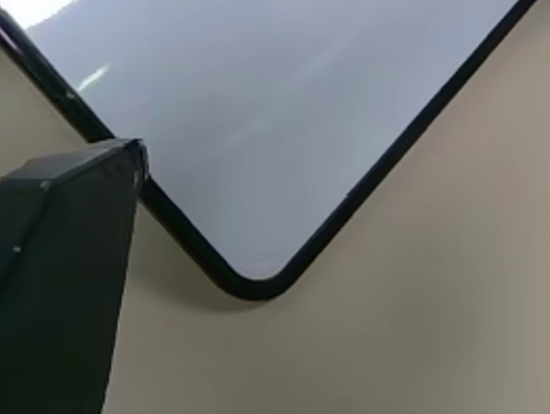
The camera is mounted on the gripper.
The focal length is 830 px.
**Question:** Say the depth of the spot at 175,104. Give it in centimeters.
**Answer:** 19.8 cm

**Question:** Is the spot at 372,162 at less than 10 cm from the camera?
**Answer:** no

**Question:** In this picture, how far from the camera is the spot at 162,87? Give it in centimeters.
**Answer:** 19.7 cm

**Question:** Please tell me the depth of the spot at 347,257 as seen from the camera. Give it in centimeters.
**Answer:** 22.4 cm

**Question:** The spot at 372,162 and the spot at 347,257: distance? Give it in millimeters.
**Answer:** 26 mm

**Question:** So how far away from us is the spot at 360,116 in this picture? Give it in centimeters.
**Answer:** 22.0 cm

